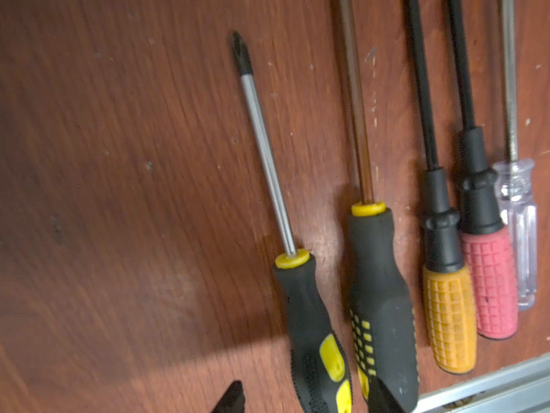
Q1. How big is the sideways gap from the hand to the screwdriver at 320,375, and which way?
A1. Right 0.4 centimeters

Q2. How far does the TCP still need to travel forward to reach the level of the screwdriver at 320,375?
A2. 1.1 centimeters

